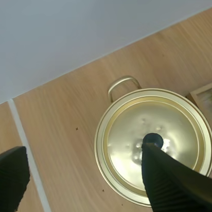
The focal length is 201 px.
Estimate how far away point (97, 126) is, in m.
0.377
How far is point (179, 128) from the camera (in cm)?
29.1
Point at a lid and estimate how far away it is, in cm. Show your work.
Position in the image: (166, 120)
Edge pixels: (100, 170), (203, 115)
Apparent size = sqrt((203 - 100)^2 + (170 - 115)^2) = 117 px
Actual size ≈ 16.9 cm
Depth = focal length * actual size / apparent size = 201 * 16.9 / 117 = 29.0 cm
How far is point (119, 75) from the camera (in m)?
0.398
